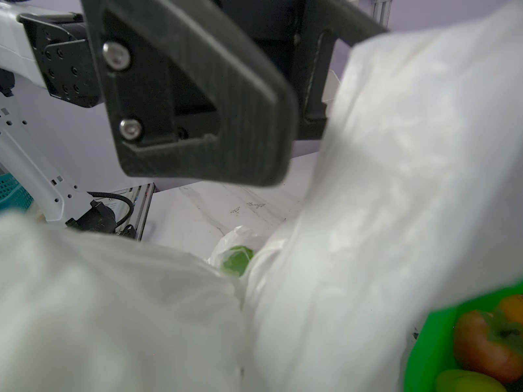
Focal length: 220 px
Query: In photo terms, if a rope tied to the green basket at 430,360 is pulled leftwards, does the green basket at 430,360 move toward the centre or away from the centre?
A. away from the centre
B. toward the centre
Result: B
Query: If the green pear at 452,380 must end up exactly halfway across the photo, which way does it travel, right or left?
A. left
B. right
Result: A
